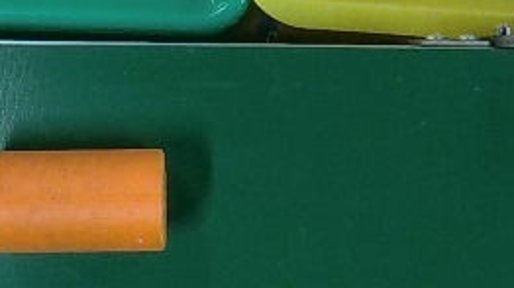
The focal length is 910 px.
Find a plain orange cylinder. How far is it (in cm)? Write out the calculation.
Location: (42, 200)
Opposite edges: (70, 151), (70, 251)
Size in pixels = 251 - 151 = 100 px
Physical size ≈ 4.3 cm
Distance from the camera = focal length * physical size / size in pixels = 910 * 4.3 / 100 = 39.1 cm
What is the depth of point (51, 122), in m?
0.419
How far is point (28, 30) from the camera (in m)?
0.457
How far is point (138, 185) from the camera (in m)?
0.384
